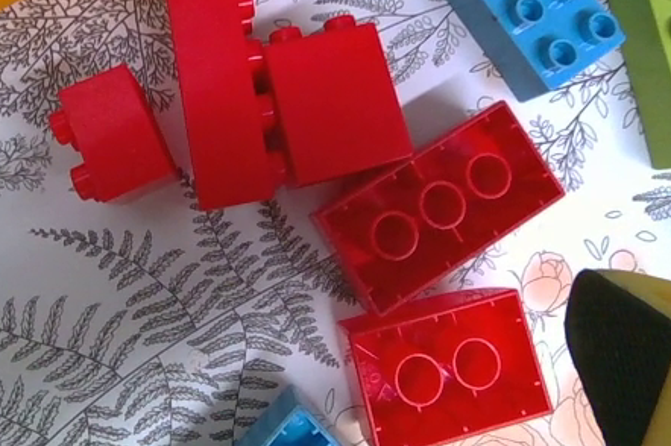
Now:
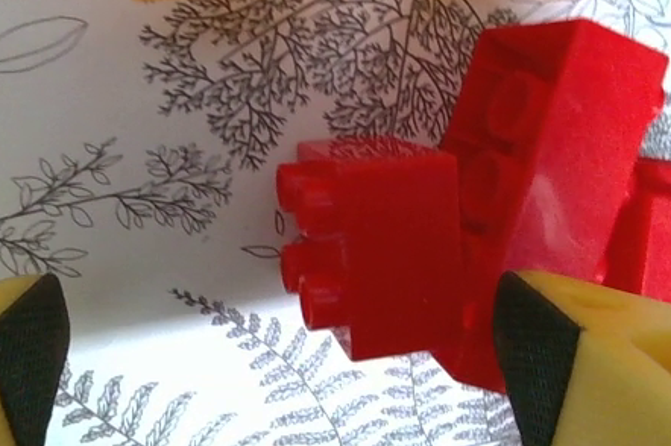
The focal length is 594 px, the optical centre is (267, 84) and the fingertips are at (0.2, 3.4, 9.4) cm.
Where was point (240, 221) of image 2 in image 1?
[63, 172]
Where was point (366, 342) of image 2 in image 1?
[105, 188]
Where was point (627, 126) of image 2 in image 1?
[226, 18]
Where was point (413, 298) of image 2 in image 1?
[126, 152]
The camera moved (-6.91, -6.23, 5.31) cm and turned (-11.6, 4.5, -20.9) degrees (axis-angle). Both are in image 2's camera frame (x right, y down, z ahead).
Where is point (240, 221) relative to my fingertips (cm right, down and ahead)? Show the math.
Match in image 1: (63, 172)
Lens distortion: small
With the camera's turn undone = (63, 172) rotated by (11.6, -4.5, 20.9) degrees = (13, -35)
Disparity in y = -35 - 221 = -256 px
Pixels from centre = -35 - 84 = -119 px
Depth = (focal length × move down - pixels from centre × move ahead) / disparity = (594 × (-6.23) - (-119) × 5.31) / (-256) = (-3700.62 - (-631.89)) / (-256) = -3068.73 / (-256) = 12.0 cm
Right of the camera = (x - centre x) × depth / focal length = (240 - 267) × 12.0 / 594 = -0.5 cm
Down from the camera = (y - centre y) × depth / focal length = (221 - 84) × 12.0 / 594 = 2.8 cm
Offset = (right, down, depth) - fingertips = (-0.5, 2.8, 12.0) - (0.2, 3.4, 9.4) = (-0.7, -0.6, 2.6) cm
Between the fingers? no
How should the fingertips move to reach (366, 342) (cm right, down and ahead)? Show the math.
Match in image 1: (105, 188)
Lens distortion: small
With the camera's turn undone = (105, 188) rotated by (11.6, -4.5, 20.9) degrees = (50, -4)
Disparity in y = -4 - 342 = -346 px
Pixels from centre = -4 - 84 = -88 px
Depth = (focal length × move down - pixels from centre × move ahead) / disparity = (594 × (-6.23) - (-88) × 5.31) / (-346) = (-3700.62 - (-467.28)) / (-346) = -3233.34 / (-346) = 9.3 cm
Right of the camera = (x - centre x) × depth / focal length = (366 - 267) × 9.3 / 594 = 1.6 cm
Down from the camera = (y - centre y) × depth / focal length = (342 - 84) × 9.3 / 594 = 4.0 cm
Offset = (right, down, depth) - fingertips = (1.6, 4.0, 9.3) - (0.2, 3.4, 9.4) = (1.4, 0.6, -0.1) cm
Between the fingers? yes
